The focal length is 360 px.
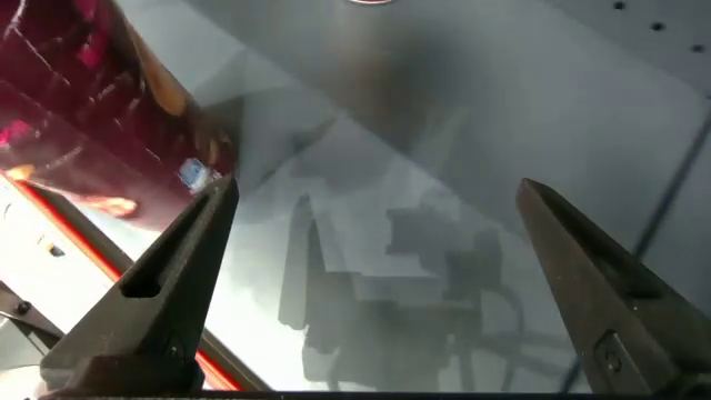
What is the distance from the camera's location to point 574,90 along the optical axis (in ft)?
0.783

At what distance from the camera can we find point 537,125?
23.1 centimetres

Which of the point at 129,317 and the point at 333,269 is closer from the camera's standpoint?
the point at 129,317

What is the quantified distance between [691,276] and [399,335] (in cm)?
16.9

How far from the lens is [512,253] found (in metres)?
0.202

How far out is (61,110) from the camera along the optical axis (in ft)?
0.310

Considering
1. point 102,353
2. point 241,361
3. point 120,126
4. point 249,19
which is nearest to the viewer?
point 102,353

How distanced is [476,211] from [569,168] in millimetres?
68

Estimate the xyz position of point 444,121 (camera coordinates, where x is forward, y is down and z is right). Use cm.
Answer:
(22.9, -5.0, 5.7)

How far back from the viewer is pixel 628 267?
0.083 meters

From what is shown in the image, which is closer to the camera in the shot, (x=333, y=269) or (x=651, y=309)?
(x=651, y=309)

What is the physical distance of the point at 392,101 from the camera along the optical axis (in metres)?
0.232

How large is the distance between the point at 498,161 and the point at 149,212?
190mm

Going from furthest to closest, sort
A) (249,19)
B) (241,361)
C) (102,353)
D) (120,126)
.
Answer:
(249,19) > (241,361) > (120,126) > (102,353)

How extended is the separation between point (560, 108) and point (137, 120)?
0.787 feet

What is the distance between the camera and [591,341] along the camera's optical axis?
0.085 m

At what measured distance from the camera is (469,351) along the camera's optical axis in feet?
0.603

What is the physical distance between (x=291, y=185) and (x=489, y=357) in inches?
5.52

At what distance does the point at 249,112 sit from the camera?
0.225 m

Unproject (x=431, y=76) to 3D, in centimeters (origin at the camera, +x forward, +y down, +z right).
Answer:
(24.0, -8.3, 5.1)

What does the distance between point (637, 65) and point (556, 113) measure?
57 millimetres

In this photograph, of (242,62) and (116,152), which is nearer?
(116,152)

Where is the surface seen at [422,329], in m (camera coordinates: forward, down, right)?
(0.187, 0.066, 0.035)
